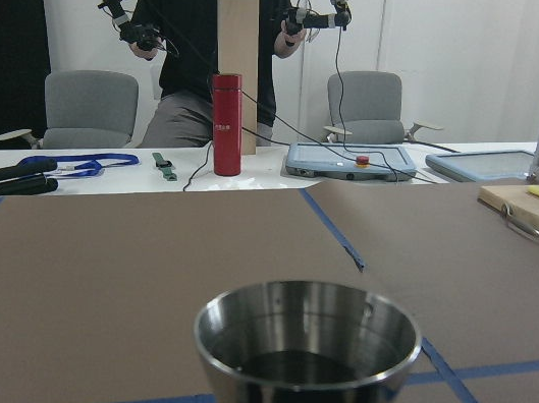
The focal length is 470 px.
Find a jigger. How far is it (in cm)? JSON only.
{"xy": [307, 360], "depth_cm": 19.7}
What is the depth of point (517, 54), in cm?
271.3
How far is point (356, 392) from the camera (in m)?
0.150
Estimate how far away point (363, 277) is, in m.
0.442
